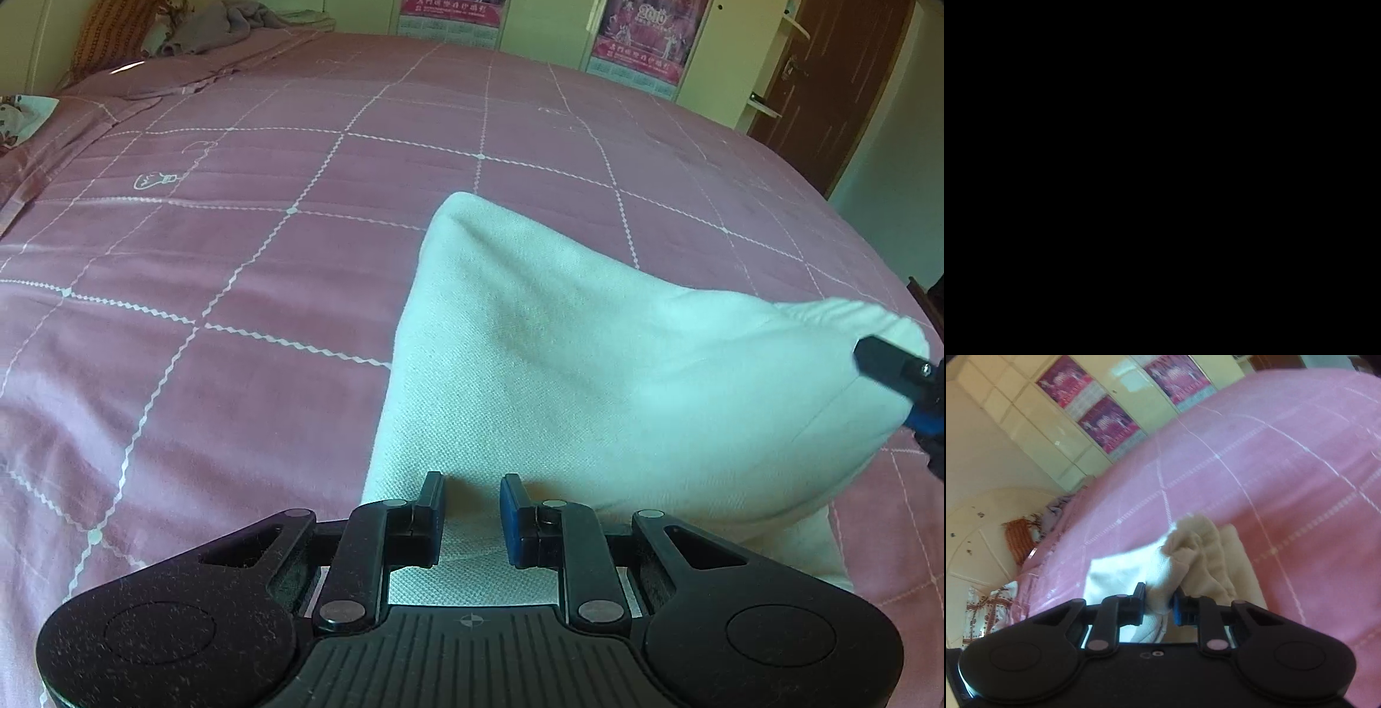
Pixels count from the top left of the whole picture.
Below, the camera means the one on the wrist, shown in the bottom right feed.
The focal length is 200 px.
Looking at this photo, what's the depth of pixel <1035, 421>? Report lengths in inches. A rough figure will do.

Its depth is about 56 inches.

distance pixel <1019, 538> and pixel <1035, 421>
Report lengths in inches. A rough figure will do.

That's roughly 48 inches.

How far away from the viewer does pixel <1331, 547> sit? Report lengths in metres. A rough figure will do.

0.16 metres, roughly.

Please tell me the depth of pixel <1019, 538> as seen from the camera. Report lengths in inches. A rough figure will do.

43 inches, roughly.

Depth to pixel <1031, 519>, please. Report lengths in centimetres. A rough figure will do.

Looks like 124 centimetres.

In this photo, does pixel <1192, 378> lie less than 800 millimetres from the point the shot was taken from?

Nope

